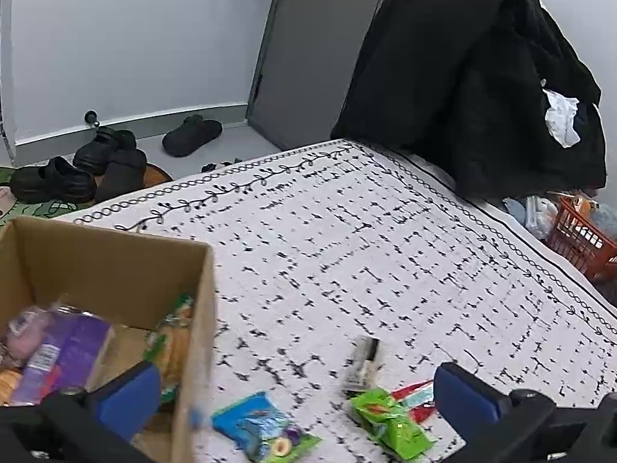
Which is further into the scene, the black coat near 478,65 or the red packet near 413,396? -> The black coat
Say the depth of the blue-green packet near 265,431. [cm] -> 26.5 cm
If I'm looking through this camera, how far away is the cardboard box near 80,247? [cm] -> 26.5 cm
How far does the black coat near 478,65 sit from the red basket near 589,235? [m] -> 0.280 m
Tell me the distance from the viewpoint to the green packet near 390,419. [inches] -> 11.1 in
